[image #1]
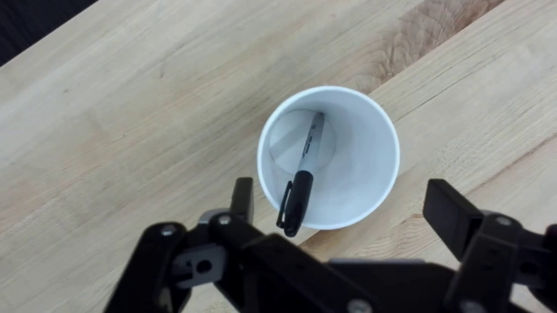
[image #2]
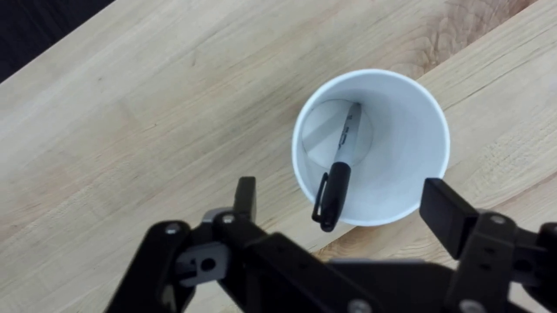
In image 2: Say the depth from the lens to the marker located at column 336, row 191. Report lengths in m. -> around 0.182 m
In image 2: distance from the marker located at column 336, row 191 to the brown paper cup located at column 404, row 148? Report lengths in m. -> around 0.074 m
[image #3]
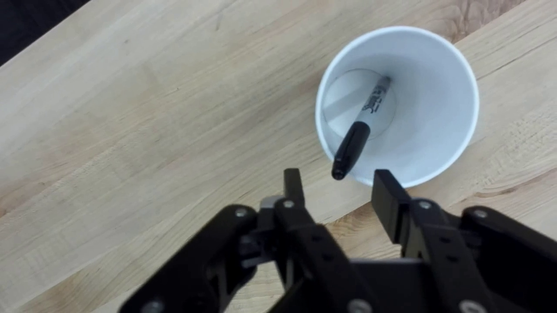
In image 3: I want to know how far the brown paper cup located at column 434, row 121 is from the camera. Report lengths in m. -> around 0.211 m
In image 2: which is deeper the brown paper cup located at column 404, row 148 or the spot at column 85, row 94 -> the spot at column 85, row 94
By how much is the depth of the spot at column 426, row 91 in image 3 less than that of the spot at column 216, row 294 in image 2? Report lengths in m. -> 0.088 m
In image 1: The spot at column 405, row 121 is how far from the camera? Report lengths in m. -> around 0.309 m
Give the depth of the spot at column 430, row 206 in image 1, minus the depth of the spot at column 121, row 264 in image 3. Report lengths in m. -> -0.166 m
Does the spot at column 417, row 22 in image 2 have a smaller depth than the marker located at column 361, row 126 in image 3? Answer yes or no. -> no
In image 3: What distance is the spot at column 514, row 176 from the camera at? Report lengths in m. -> around 0.290 m
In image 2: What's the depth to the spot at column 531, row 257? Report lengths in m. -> around 0.111 m
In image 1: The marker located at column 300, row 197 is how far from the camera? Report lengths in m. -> around 0.197 m
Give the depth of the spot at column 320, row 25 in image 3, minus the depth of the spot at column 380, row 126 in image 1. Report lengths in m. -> 0.067 m
